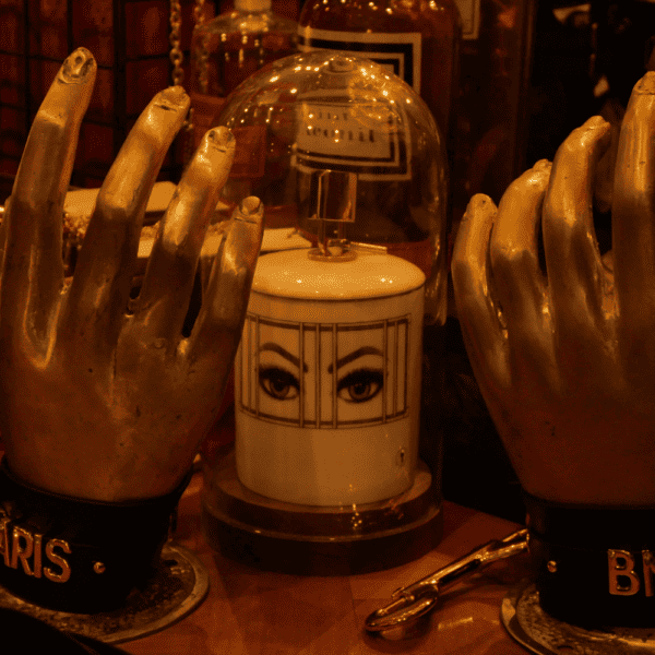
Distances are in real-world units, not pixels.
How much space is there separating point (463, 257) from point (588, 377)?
72 mm

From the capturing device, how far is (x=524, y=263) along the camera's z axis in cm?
41

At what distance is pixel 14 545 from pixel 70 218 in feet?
0.78

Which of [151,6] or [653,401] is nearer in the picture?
[653,401]

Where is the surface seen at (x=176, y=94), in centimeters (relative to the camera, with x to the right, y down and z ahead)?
(-6, -10, 42)

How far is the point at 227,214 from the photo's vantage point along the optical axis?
24.6 inches

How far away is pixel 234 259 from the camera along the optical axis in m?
0.41

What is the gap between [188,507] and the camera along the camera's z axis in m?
0.57

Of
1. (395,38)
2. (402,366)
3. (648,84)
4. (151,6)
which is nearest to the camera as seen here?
(648,84)

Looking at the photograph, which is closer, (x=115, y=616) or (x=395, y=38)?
(x=115, y=616)

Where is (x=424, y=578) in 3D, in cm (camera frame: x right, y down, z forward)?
(5, 12, 48)

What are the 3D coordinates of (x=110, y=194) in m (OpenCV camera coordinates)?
(-0.09, -0.05, 0.40)

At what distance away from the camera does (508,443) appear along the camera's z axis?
0.43 metres

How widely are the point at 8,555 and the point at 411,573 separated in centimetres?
19

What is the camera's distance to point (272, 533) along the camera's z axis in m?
0.50

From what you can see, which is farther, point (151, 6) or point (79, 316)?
point (151, 6)

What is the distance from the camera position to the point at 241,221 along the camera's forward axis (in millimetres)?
414

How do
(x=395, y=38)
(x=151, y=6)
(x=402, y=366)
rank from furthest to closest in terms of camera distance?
1. (x=151, y=6)
2. (x=395, y=38)
3. (x=402, y=366)

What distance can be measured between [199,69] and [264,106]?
0.23 meters

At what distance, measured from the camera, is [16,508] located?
1.43 feet

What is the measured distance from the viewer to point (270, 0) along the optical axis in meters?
0.75

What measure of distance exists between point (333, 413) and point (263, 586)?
0.30 feet

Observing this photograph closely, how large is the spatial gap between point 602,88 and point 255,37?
28cm
